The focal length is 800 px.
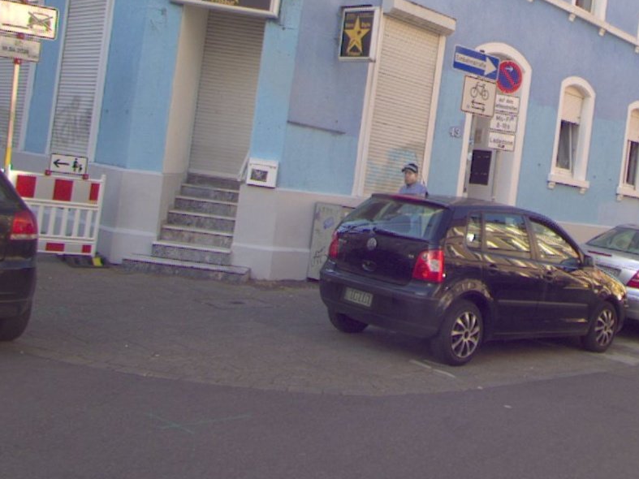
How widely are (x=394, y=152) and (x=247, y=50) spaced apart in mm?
2555

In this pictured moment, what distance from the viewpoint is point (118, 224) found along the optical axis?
11.0 metres

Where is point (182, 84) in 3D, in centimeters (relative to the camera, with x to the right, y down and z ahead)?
(-180, -201, 1123)

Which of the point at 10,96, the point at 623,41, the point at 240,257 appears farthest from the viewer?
the point at 623,41

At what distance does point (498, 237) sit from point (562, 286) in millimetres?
830

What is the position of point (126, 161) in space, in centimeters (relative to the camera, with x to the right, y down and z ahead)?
(-244, -99, 1102)

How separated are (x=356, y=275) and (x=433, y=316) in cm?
90

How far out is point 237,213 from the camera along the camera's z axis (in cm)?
1147

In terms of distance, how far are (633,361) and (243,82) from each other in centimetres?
668

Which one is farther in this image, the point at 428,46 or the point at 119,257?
the point at 428,46

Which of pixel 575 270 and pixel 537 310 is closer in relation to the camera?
pixel 537 310

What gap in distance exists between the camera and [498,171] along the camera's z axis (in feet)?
47.0

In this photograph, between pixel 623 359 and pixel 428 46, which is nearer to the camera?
pixel 623 359

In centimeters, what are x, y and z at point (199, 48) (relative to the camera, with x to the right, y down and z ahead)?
(-166, -263, 1178)

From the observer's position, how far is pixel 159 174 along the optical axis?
1094 centimetres

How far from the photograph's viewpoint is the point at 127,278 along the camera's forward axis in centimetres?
1037

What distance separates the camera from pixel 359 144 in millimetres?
11608

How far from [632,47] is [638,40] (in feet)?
0.95

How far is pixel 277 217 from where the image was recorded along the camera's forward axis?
10816 millimetres

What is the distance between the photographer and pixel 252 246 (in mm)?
10854

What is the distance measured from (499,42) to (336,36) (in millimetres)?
3670

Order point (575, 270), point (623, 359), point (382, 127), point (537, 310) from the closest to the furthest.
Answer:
point (537, 310), point (575, 270), point (623, 359), point (382, 127)

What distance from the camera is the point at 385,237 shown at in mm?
7218
